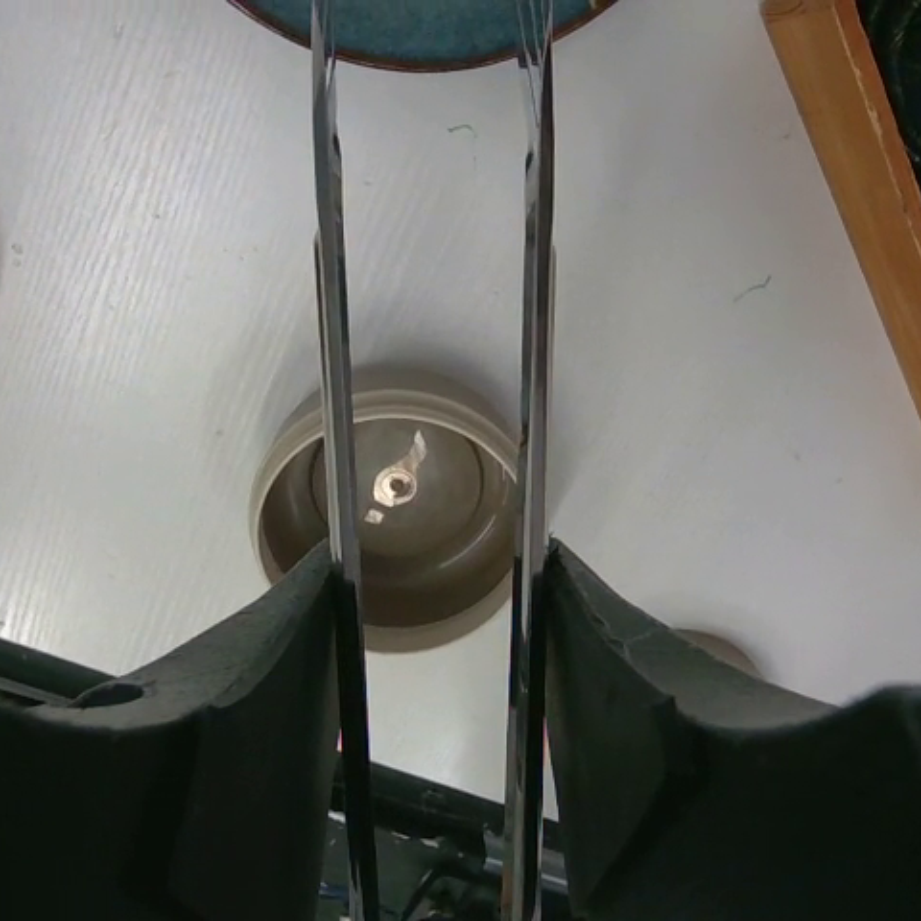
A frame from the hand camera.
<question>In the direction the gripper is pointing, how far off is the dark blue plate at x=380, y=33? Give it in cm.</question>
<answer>18.2cm</answer>
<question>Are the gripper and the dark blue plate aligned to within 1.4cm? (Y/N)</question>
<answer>N</answer>
